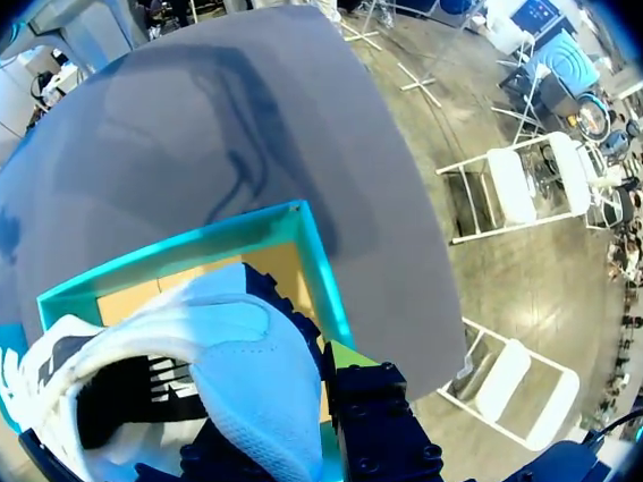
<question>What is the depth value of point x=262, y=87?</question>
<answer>14.3 inches</answer>
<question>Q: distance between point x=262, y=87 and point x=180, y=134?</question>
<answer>6.6 inches</answer>
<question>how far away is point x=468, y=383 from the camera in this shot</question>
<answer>44.7 inches</answer>
